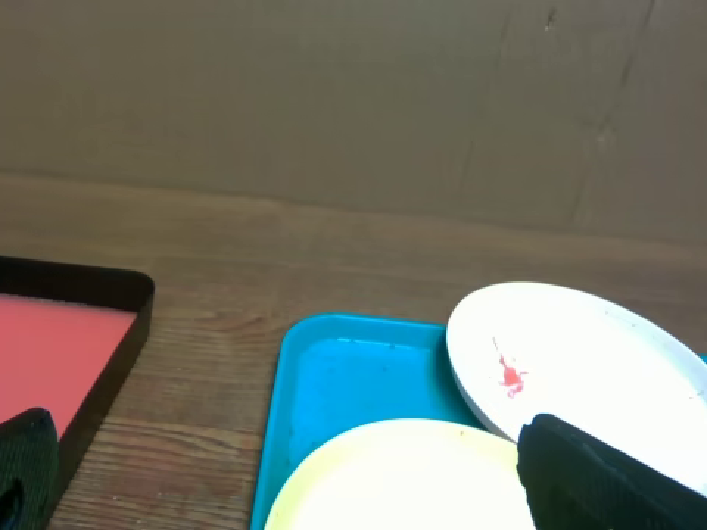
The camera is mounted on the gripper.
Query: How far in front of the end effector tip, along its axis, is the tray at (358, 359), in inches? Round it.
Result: about 9 inches
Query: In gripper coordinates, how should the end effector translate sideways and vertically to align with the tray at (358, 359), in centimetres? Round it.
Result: right 5 centimetres, down 15 centimetres
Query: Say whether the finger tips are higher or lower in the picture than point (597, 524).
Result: higher
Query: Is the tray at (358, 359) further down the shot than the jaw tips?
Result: no
